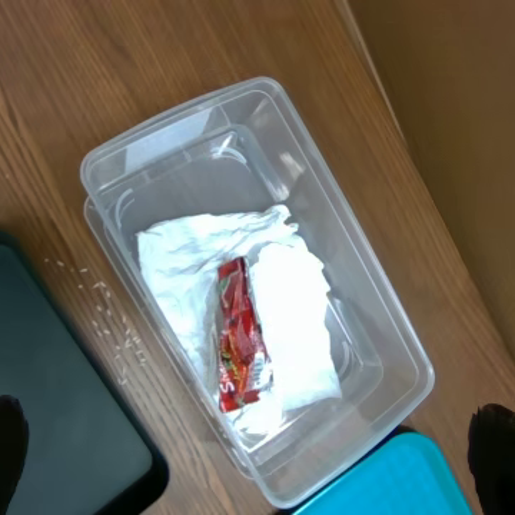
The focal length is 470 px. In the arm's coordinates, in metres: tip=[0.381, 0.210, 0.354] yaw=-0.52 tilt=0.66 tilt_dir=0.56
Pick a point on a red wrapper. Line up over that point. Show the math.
Red wrapper: at (243, 352)
Going straight down, the gripper lands at: (115, 335)
Gap right in the picture ≈ 0.106 m
Gap up in the picture ≈ -0.013 m
Picture right, in the arm's axes = (cos(yaw), sin(yaw)) = (cos(-0.52), sin(-0.52)) = (0.868, -0.497)
Picture up, in the arm's axes = (-sin(yaw), cos(yaw)) = (0.497, 0.868)
Move = gap right × picture right + gap up × picture up = 0.106 × (0.868, -0.497) + (-0.013) × (0.497, 0.868) = (0.086, -0.064) m
Target = tip + move = (0.381, 0.210) + (0.086, -0.064) = (0.467, 0.146) m
Distance to move = √(0.086² + (-0.064)²) = 0.107 m
Lined up before moving (within 0.02 m)? 0.107 ≥ 0.02, so no
